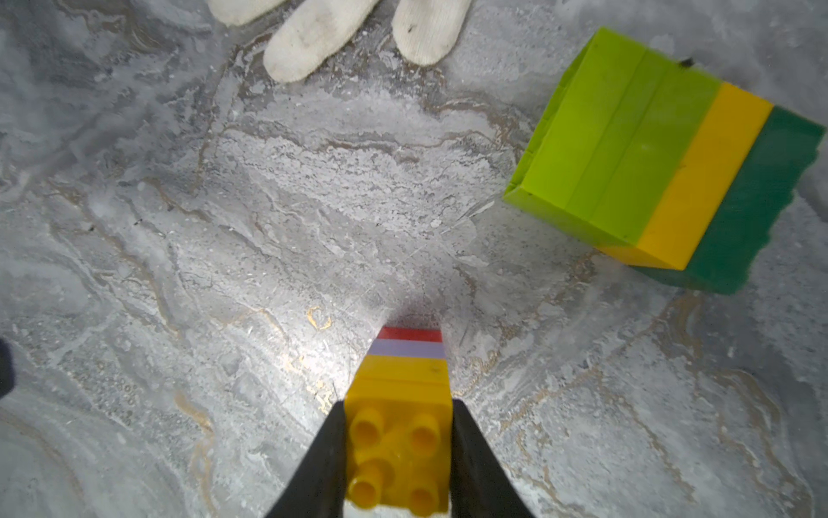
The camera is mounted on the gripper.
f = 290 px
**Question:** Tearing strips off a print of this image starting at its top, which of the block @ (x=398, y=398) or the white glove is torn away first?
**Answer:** The white glove.

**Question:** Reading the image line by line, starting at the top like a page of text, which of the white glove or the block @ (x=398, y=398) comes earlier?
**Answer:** The white glove.

